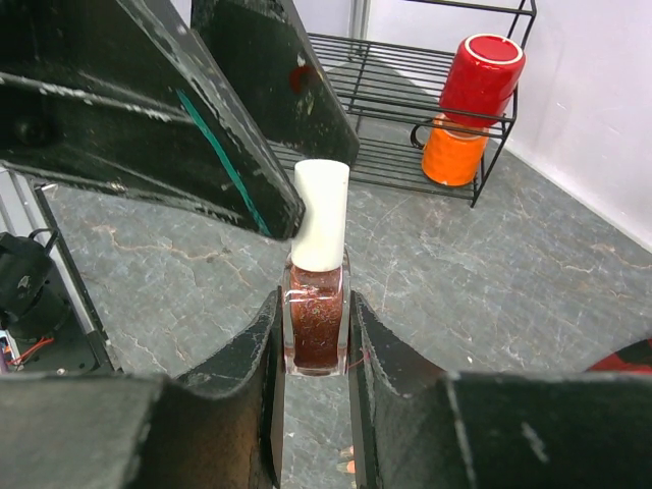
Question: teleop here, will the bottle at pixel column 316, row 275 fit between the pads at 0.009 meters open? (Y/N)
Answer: N

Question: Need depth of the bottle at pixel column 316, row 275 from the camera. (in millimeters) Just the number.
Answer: 116

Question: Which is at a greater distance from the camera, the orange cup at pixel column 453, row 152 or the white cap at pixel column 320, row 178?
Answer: orange cup

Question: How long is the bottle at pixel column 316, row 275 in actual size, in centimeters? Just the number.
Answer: 6.5

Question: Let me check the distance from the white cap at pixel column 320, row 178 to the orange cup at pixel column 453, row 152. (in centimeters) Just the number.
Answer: 53.2

